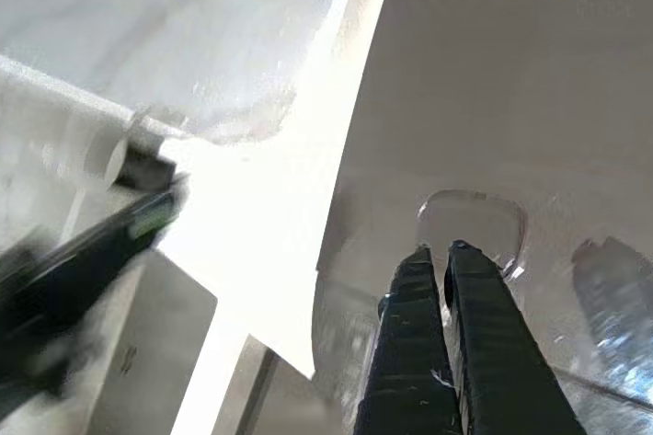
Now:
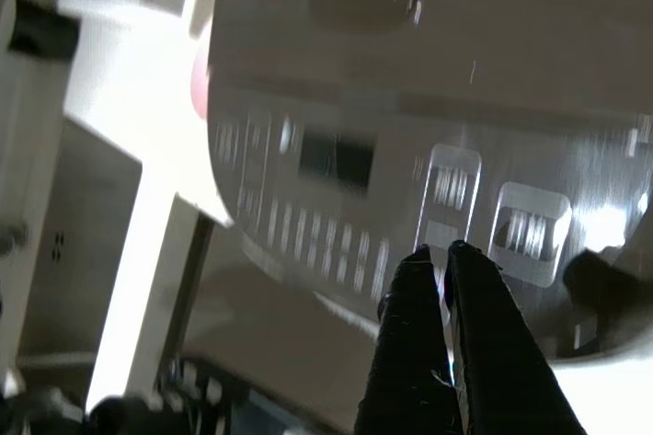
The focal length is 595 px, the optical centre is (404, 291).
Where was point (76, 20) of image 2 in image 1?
[171, 165]
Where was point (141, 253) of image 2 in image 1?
[211, 379]
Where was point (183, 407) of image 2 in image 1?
out of view
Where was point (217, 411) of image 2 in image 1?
out of view
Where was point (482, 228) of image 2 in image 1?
out of view
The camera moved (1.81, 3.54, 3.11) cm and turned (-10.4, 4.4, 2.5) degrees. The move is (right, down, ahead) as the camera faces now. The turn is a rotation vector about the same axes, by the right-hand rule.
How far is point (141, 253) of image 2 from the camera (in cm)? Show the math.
In image 1: (211, 379)
Lens distortion: small
Corrected for the turn = (211, 379) rotated by (10.4, -4.4, -2.5) degrees = (163, 281)
Disparity in y = 281 - 253 = 28 px
Pixels from centre = 281 - 291 = -10 px
Depth = (focal length * move down - pixels from centre * move ahead) / disparity = (595 * 3.54 - (-10) * 3.11) / 28 = (2106.3 - (-31.1)) / 28 = 2137.4 / 28 = 76.3 cm
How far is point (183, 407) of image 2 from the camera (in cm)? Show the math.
In image 1: out of view, so can't triangulate
Estimated depth ~ 56.7 cm
